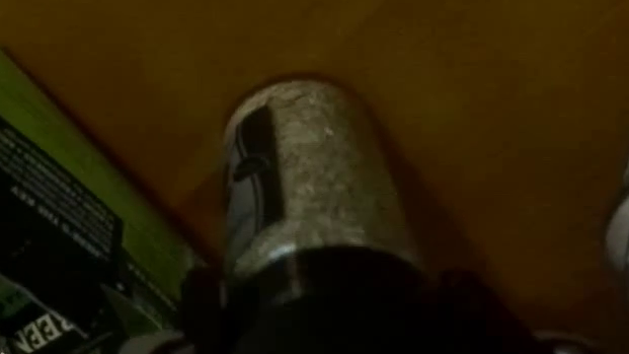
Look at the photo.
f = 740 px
quick q: the bottle at (x=322, y=199) farther from cam than the spot at (x=264, y=323)?
yes
I'd like the distance from the camera to the spot at (x=221, y=129).
Its depth is about 215 millimeters.
Checking: how far is the spot at (x=70, y=80) from my camera right now?
Depth: 202 millimeters.
Measure the spot at (x=189, y=162) to the bottle at (x=322, y=199), straight line.
It's about 67 millimeters.
Under 170 millimeters from the camera, the spot at (x=150, y=225)?
no
